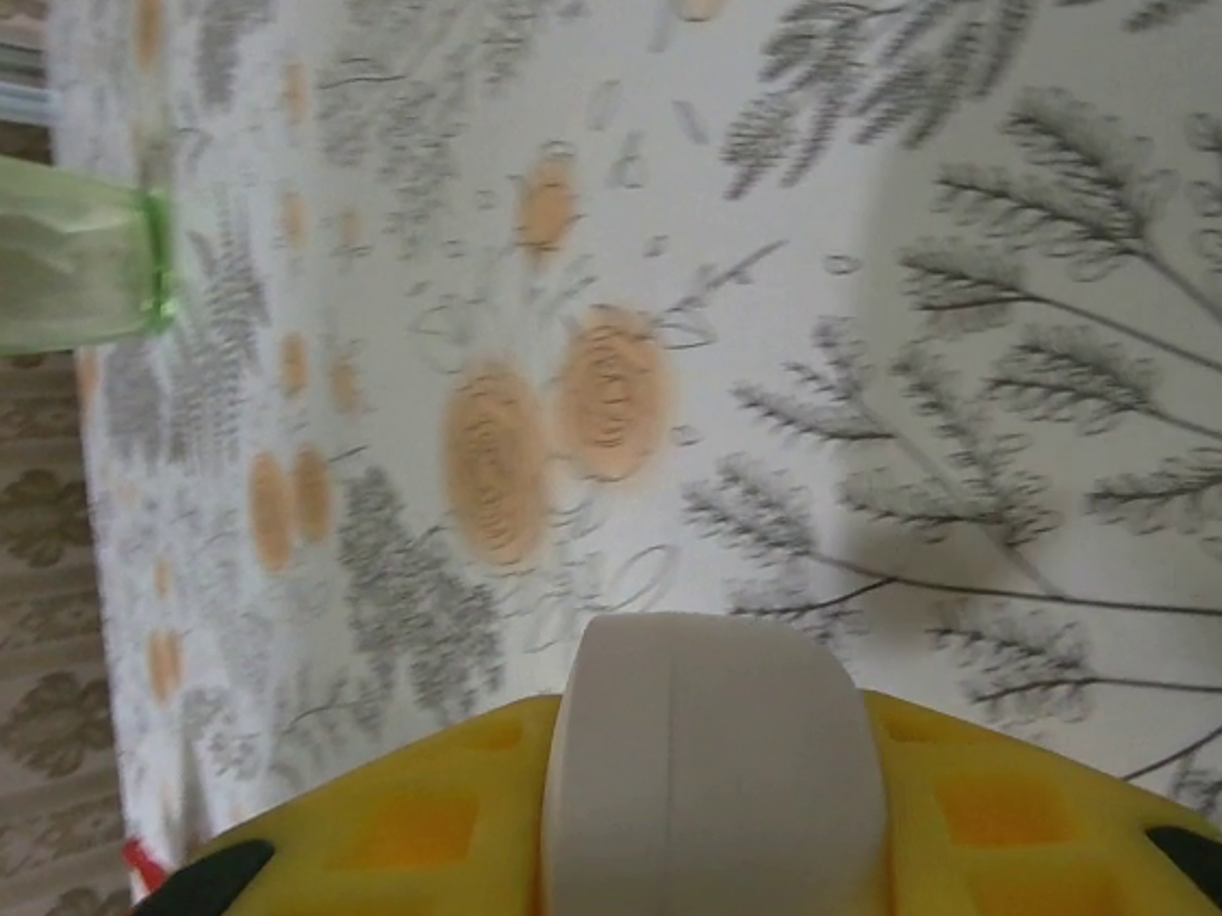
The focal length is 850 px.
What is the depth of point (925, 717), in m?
0.085
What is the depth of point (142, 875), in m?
0.060
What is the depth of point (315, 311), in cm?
23.9
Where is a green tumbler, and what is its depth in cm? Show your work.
Pixel: (85, 268)
Endpoints: (83, 176), (83, 344)
Apparent span = 344 - 176 = 168 px
Physical span ~ 6.7 cm
Distance = focal length * physical span / apparent span = 850 * 6.7 / 168 = 33.9 cm
